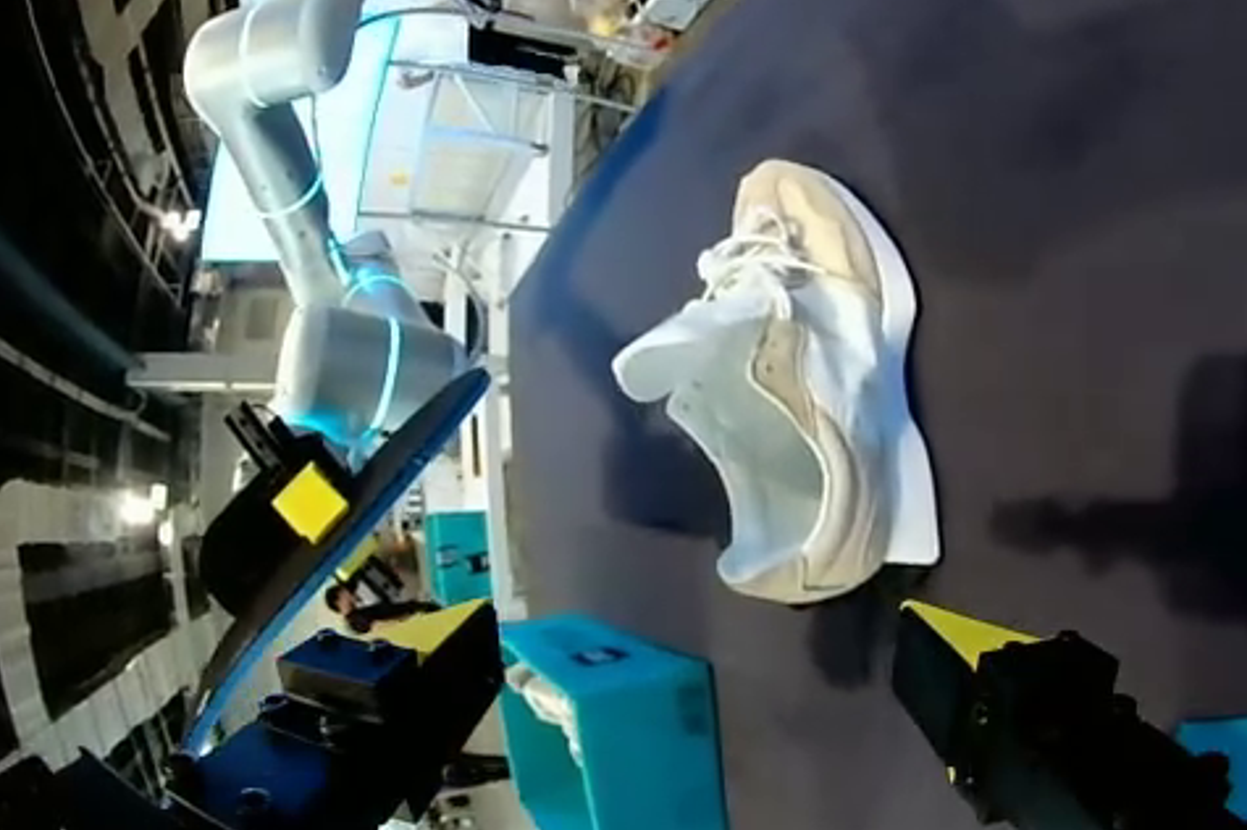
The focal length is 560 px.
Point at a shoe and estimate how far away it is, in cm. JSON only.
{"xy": [775, 369], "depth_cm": 26.9}
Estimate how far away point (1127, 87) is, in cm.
18.5
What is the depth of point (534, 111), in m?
3.256
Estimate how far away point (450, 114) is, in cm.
307.9
